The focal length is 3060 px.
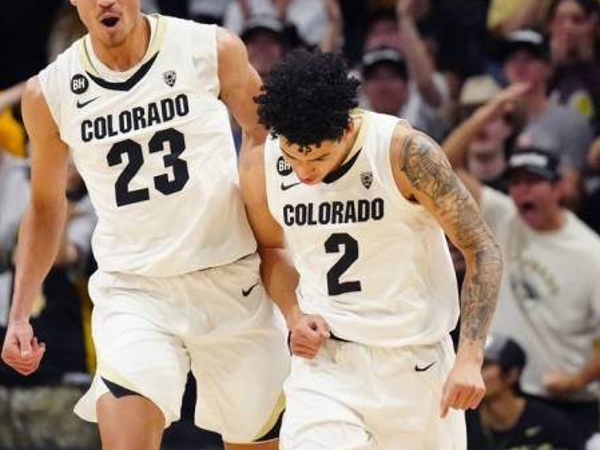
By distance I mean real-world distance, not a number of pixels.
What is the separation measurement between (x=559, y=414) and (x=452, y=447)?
15.5 ft

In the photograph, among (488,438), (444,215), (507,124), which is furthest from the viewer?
(507,124)

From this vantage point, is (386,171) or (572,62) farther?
(572,62)

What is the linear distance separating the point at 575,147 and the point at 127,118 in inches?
313

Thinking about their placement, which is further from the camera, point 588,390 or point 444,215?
point 588,390

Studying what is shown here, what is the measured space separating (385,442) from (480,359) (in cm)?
72

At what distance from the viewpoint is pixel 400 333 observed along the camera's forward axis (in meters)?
10.8

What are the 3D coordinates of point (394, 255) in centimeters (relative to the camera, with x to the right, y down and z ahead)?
(33, 11, 1081)

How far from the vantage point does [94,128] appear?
36.3 feet

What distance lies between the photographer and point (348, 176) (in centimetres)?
1072

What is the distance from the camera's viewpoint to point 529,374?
16879 mm

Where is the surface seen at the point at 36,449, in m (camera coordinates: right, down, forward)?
(-1.40, 1.19, 16.21)

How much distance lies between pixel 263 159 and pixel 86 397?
109 cm

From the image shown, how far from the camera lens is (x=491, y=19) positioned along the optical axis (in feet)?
68.6

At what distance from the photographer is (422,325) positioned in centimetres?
1080

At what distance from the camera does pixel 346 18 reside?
70.8 feet

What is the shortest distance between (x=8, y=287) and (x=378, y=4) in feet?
16.1

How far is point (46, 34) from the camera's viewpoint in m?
21.8

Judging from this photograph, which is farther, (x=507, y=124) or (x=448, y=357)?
(x=507, y=124)

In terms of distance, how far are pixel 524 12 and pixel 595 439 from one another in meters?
5.35

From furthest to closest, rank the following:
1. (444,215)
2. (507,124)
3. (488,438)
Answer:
(507,124)
(488,438)
(444,215)

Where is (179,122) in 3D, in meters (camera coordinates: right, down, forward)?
(-0.44, -0.37, 11.10)

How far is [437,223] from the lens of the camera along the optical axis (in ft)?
35.6
